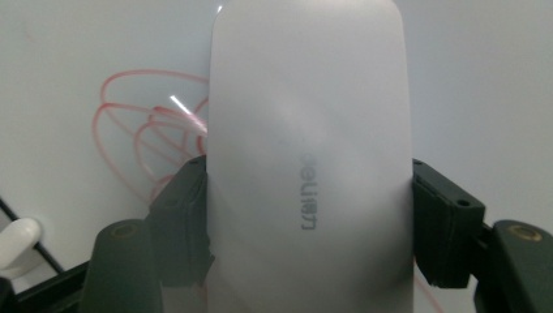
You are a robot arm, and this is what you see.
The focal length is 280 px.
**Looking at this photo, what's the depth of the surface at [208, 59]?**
Approx. 12 centimetres

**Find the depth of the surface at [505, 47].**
Approx. 13 centimetres

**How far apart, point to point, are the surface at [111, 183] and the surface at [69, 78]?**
Approx. 5 centimetres

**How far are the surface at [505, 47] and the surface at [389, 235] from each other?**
Approx. 11 centimetres

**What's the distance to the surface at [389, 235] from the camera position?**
Approx. 8 centimetres

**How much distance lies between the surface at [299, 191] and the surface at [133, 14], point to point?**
Approx. 11 centimetres

